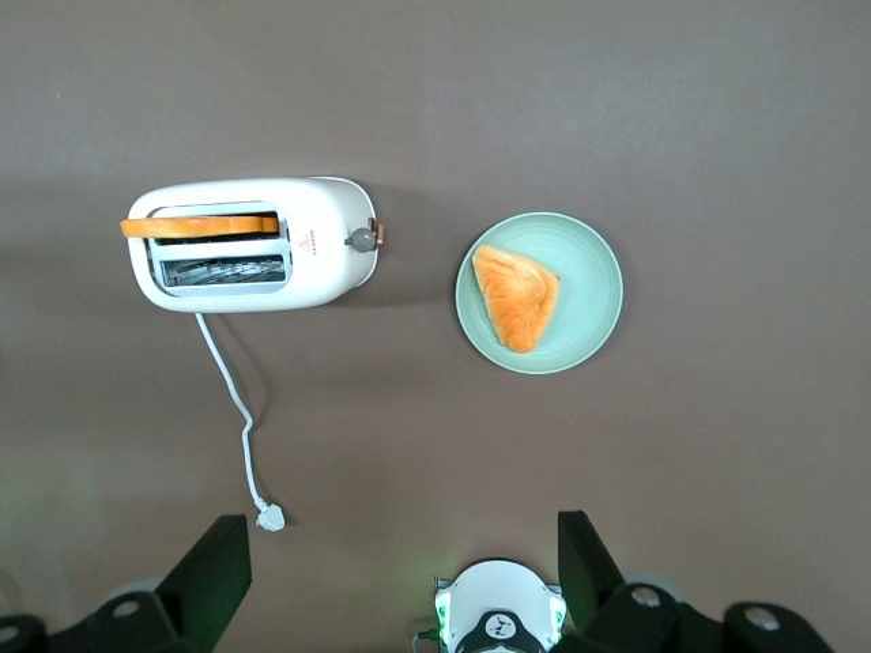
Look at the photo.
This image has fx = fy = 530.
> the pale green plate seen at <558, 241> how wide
I'd estimate 20.0 cm.
